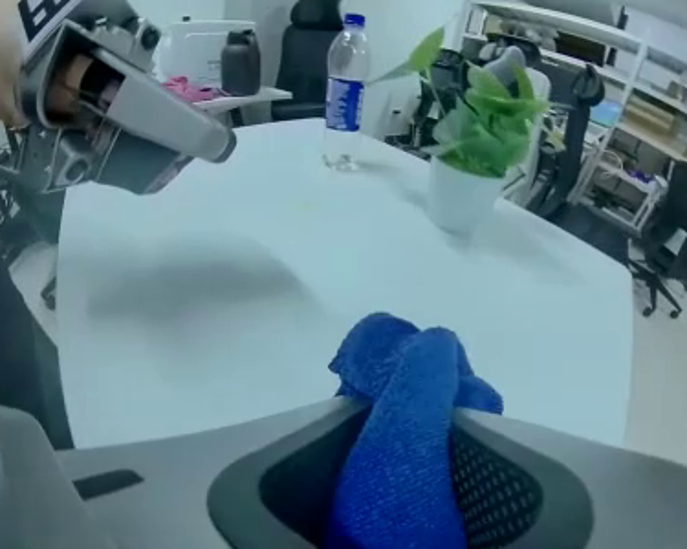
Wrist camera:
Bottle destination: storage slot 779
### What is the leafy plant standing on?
The leafy plant is in a pot on the white table.

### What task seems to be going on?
A robot seems to be handling a blue cloth by a white table, perhaps to wipe it.

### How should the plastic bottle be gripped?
Grip it gently around the middle and keep it upright so it doesn't get crushed or tip over.

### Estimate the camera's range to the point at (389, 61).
It's roughly 2187 mm from the lens.

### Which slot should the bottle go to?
The bottle should go to storage slot 779.

